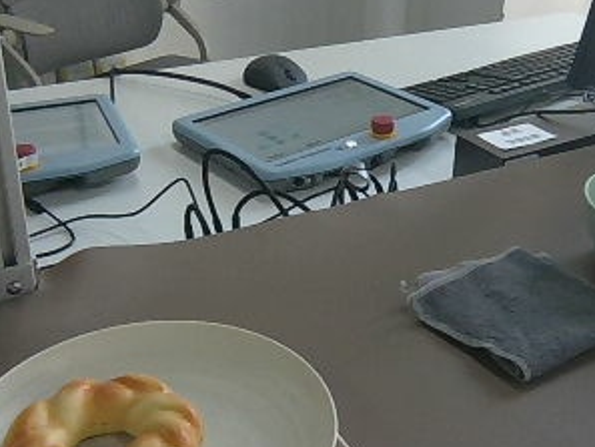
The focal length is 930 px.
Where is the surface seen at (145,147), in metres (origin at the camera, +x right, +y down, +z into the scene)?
(-0.185, -0.093, 1.168)

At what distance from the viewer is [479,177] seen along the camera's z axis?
0.874 metres

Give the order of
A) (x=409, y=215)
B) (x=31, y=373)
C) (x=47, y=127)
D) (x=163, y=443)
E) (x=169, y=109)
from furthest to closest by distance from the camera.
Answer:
1. (x=169, y=109)
2. (x=47, y=127)
3. (x=409, y=215)
4. (x=31, y=373)
5. (x=163, y=443)

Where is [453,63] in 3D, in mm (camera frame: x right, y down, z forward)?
(259, -266, 1536)

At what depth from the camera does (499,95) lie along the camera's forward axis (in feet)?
4.431

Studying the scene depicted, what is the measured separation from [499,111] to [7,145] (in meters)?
0.858

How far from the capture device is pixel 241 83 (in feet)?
4.541

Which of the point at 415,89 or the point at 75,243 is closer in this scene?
the point at 75,243

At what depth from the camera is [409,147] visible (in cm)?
120.5

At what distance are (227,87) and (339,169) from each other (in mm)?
323

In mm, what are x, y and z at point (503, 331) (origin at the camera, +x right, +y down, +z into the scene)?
(143, 75, 634)

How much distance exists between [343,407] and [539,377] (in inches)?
5.25

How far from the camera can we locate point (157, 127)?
1227 mm

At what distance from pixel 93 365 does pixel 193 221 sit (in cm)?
39.1

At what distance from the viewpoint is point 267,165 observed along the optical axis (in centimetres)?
107.6

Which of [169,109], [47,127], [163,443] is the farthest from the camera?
[169,109]

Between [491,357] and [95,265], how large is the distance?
0.988ft

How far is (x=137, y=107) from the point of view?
4.213 ft

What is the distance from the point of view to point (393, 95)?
129.6 cm

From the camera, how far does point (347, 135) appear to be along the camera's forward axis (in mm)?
1163

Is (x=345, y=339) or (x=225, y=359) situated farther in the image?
(x=345, y=339)

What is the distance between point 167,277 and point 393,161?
527 mm

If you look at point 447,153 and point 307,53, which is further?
point 307,53
